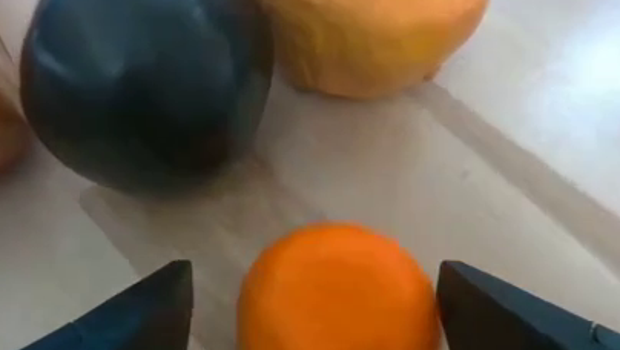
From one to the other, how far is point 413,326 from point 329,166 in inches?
2.06

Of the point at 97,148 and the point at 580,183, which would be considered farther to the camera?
the point at 580,183

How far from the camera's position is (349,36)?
110 mm

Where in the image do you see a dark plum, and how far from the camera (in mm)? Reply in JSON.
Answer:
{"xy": [146, 62], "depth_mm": 91}

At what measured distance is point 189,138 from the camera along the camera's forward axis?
0.10m

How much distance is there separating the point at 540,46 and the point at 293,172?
3.38 inches

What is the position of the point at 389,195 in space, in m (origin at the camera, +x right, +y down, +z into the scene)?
(0.021, 0.006, 0.134)

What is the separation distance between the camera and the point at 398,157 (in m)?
0.14

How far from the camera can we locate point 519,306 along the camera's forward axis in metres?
0.08

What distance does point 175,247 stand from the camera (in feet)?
0.41

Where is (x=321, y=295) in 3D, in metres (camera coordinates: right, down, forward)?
(0.002, 0.024, 0.097)

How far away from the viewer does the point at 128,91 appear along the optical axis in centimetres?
9.1

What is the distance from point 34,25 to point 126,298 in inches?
2.19

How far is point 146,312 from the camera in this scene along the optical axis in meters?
0.07

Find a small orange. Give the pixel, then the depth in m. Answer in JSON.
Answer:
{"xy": [338, 327], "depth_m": 0.095}

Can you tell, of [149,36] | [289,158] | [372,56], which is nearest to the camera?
[149,36]

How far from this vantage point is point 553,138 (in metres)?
0.14

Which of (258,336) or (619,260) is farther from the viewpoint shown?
(619,260)
